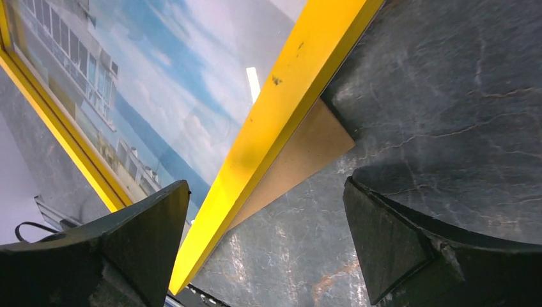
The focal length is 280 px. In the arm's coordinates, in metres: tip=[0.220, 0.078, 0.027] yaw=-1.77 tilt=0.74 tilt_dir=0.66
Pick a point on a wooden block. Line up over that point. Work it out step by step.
Wooden block: pixel (321, 141)
Going straight down, the gripper lands at: (290, 167)
Offset right in the image ~ 0.018 m
Offset up in the image ~ 0.022 m
Image right, in the arm's axes = (cos(yaw), sin(yaw)) = (cos(-1.77), sin(-1.77)) = (-0.198, -0.980)
Image up, in the arm's axes = (-sin(yaw), cos(yaw)) = (0.980, -0.198)
Move = offset right * image right + offset up * image up = 0.018 * (-0.198, -0.980) + 0.022 * (0.980, -0.198) = (0.018, -0.022) m
Goal = tip + move = (0.220, 0.078) + (0.018, -0.022) = (0.238, 0.056) m
Length of the move = sqrt(0.018**2 + (-0.022)**2) = 0.028 m
Lined up to begin with (within 0.02 m)? 0.028 >= 0.02, so no
